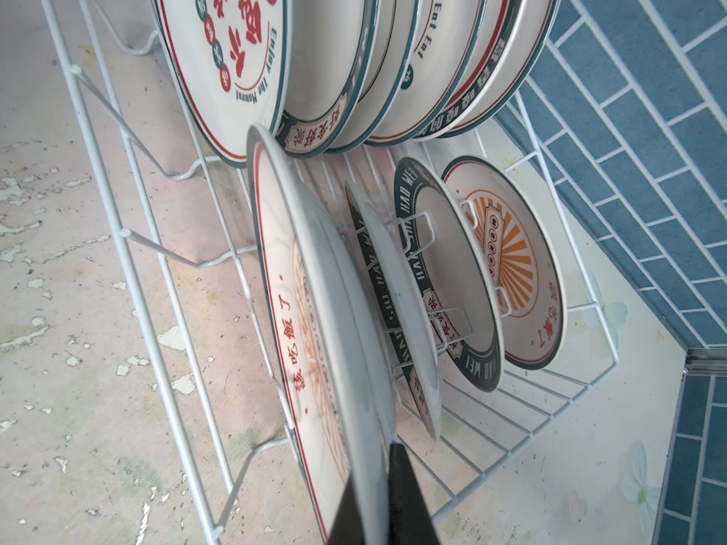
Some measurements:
Please tell me the depth of the worn floral table at x=27, y=330 as seen from the camera.
Answer: roughly 224 mm
farther from camera: point x=271, y=66 than point x=644, y=185?
Answer: nope
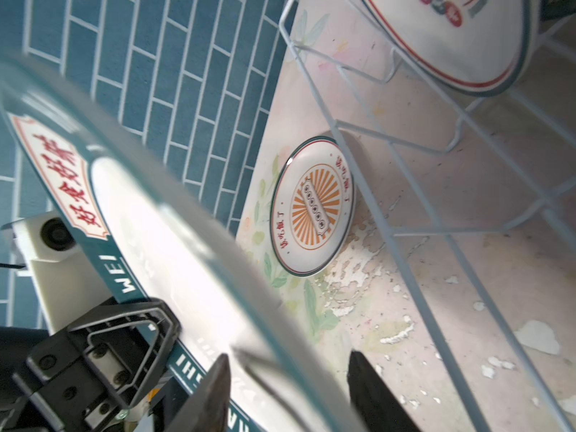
Please tell me the depth of the orange sunburst at x=326, y=186 as seen from the camera.
Answer: roughly 331 mm
farther from camera: point x=352, y=244 than point x=172, y=69?
Answer: nope
